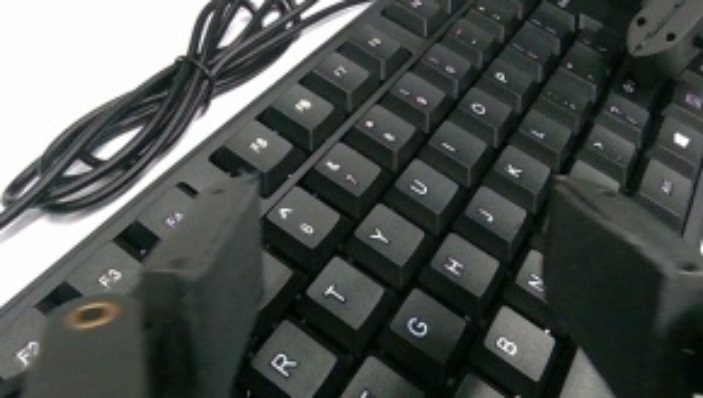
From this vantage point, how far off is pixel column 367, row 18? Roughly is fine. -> About 18 cm.
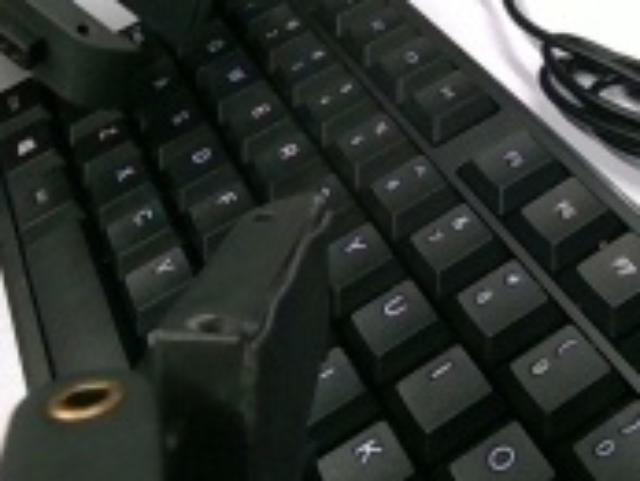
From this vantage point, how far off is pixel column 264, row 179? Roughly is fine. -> About 20 cm.
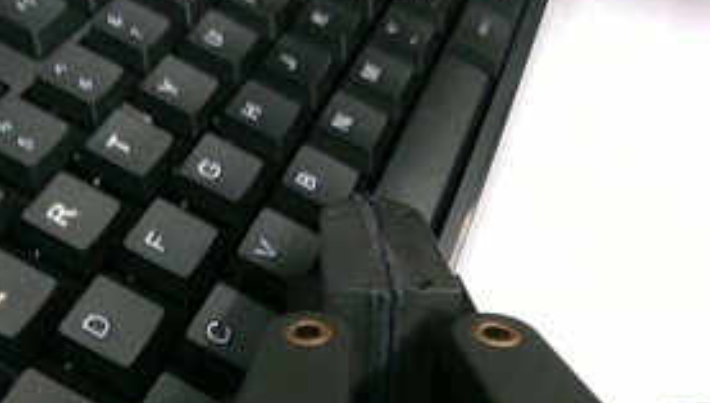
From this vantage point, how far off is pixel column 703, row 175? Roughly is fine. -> About 18 cm.
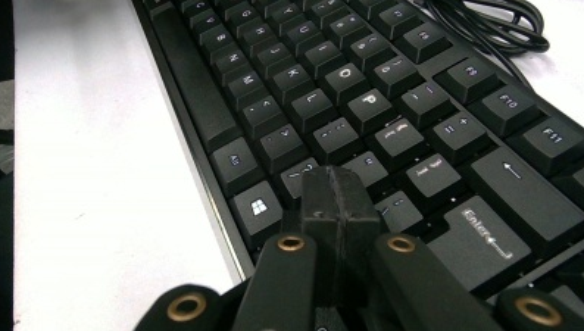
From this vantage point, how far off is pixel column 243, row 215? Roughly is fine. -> About 12 cm.
